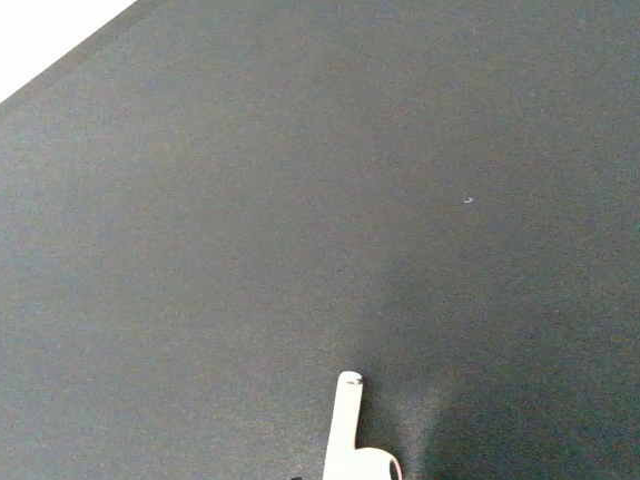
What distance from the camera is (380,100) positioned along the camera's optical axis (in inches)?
4.97

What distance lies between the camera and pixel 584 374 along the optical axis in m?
0.097

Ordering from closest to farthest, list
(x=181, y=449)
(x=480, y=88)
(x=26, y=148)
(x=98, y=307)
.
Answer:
(x=480, y=88) < (x=181, y=449) < (x=98, y=307) < (x=26, y=148)

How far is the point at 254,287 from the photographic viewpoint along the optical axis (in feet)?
0.464

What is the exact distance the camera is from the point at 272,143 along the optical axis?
0.143 metres

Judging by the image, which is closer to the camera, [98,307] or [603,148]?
[603,148]

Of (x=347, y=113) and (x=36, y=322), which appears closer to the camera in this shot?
(x=347, y=113)

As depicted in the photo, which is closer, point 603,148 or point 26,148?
point 603,148

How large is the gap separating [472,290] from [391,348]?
2.5cm

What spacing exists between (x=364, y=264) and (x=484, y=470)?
5.5cm

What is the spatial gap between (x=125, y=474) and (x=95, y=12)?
0.168 metres

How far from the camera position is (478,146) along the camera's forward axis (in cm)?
11.2

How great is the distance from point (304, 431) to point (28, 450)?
12.5cm

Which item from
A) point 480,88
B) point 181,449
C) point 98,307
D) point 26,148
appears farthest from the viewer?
point 26,148

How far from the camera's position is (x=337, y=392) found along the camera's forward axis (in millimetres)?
124

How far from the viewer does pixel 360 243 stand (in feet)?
0.412

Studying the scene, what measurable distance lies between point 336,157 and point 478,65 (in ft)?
0.140

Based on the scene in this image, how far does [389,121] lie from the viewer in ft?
0.408

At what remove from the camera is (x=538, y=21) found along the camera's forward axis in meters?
0.107

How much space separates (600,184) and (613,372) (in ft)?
0.128

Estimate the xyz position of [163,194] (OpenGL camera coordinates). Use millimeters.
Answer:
(-52, 15, -164)

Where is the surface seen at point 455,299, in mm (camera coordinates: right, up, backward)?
(32, -14, -112)

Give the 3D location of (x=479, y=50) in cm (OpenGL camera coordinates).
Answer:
(3.9, 4.6, -11.4)
